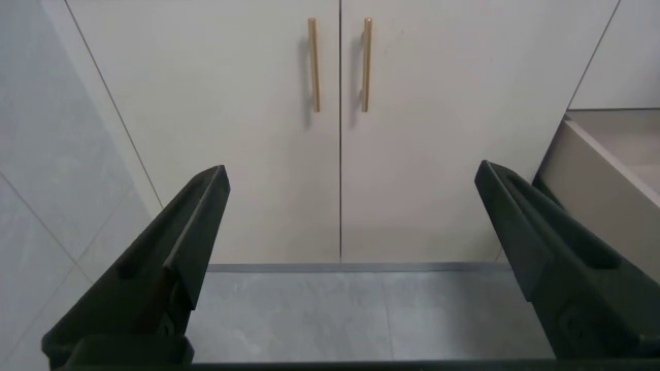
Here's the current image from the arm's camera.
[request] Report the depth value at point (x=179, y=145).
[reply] 659 mm.
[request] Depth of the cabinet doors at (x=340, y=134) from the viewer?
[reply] 647 mm.
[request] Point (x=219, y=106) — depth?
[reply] 606 mm.
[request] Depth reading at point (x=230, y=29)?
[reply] 520 mm.
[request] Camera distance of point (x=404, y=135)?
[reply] 647 mm.
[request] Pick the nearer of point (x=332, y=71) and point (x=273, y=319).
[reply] Point (x=332, y=71).
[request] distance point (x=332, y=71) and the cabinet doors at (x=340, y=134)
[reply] 125 mm.
